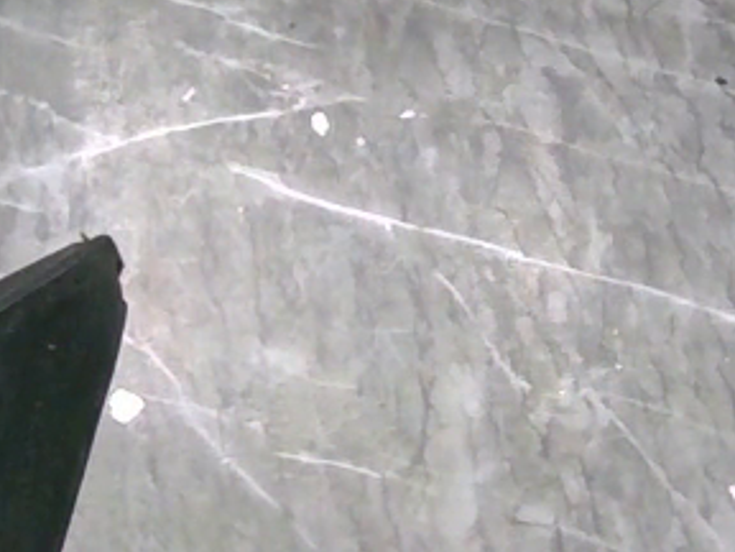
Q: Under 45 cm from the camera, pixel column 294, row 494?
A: Yes.
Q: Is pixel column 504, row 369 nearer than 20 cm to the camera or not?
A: No.
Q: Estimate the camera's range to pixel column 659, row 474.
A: Approx. 32.3 cm.
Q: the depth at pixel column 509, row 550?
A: Approx. 32.4 cm.
